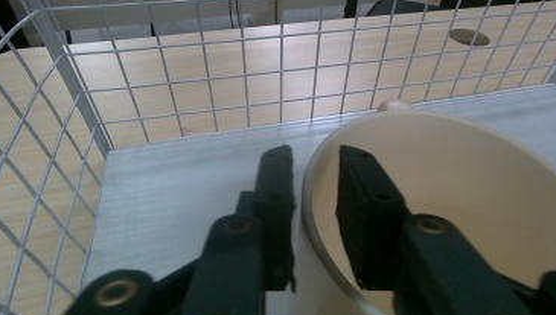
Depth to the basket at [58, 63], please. 187 millimetres.
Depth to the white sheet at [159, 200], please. 206 millimetres.
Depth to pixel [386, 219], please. 75 millimetres.
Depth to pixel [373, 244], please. 78 millimetres.
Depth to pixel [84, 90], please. 210 millimetres.
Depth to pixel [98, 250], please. 181 millimetres.
